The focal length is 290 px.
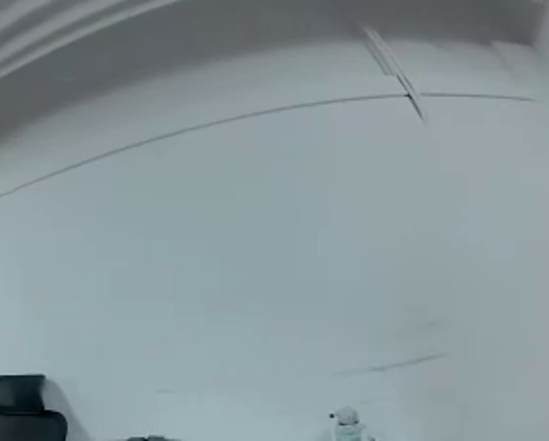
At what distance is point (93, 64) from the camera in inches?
63.97

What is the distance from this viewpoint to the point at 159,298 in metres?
1.010

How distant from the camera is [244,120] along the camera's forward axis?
137.3 cm

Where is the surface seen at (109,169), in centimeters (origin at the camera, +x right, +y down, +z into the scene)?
(-75.0, -28.0, 125.6)

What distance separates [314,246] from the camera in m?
1.133

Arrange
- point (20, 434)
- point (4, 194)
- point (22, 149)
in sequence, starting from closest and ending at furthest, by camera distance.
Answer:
point (20, 434) < point (4, 194) < point (22, 149)

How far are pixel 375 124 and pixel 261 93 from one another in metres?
0.524

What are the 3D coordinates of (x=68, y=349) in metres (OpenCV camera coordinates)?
(-0.801, 0.507, 0.888)

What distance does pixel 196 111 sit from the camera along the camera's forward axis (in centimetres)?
140.2

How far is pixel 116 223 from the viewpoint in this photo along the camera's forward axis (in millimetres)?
1137

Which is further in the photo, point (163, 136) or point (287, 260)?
point (163, 136)

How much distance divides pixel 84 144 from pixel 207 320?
113.5cm

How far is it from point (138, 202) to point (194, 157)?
1.034ft

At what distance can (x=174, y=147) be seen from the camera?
4.277 ft

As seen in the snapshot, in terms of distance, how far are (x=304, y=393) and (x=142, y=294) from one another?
27.36 inches

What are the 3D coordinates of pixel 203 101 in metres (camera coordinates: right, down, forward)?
(-0.307, -0.591, 1.428)

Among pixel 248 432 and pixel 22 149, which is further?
pixel 22 149

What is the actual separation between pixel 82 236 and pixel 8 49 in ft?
3.848

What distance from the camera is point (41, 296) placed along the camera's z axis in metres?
0.971

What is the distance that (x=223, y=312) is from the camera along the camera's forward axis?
1.009m

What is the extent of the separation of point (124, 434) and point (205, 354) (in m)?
0.444

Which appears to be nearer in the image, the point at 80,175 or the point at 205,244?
the point at 205,244

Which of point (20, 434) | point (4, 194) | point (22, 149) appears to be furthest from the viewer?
point (22, 149)
